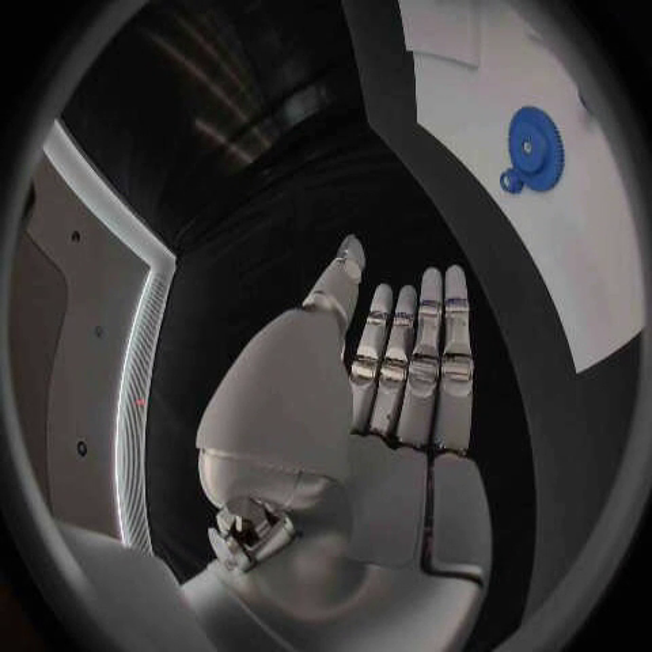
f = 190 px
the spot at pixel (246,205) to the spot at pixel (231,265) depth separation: 0.17 m
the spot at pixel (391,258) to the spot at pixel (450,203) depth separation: 0.48 m
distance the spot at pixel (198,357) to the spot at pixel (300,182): 1.12 m
